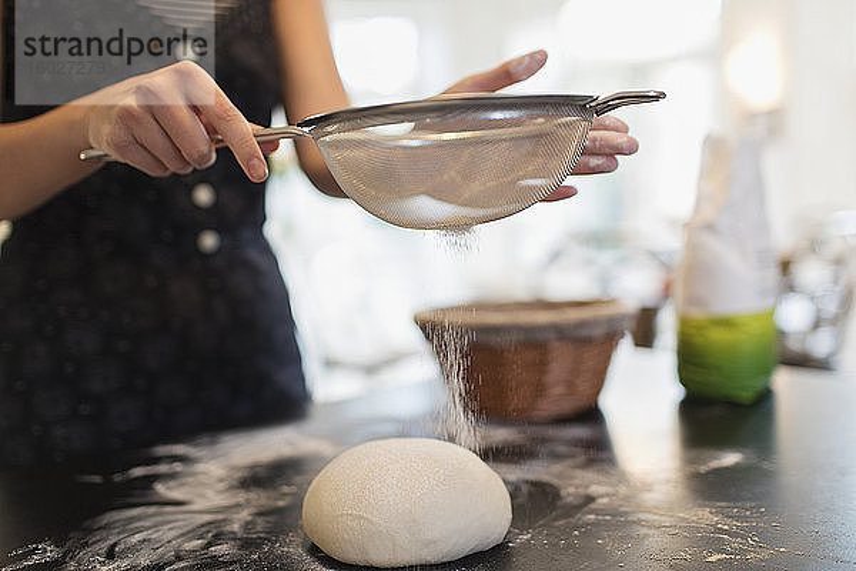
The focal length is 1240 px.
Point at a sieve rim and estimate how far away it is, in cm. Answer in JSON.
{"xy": [445, 107], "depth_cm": 83.3}
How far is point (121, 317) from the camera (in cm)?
126.2
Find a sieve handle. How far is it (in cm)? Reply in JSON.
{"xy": [214, 140], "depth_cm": 91.4}
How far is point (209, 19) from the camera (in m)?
0.96
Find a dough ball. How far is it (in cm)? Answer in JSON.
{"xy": [405, 504], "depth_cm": 88.8}
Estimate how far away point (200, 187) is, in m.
1.29
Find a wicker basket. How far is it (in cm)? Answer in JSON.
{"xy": [527, 354], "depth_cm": 115.2}
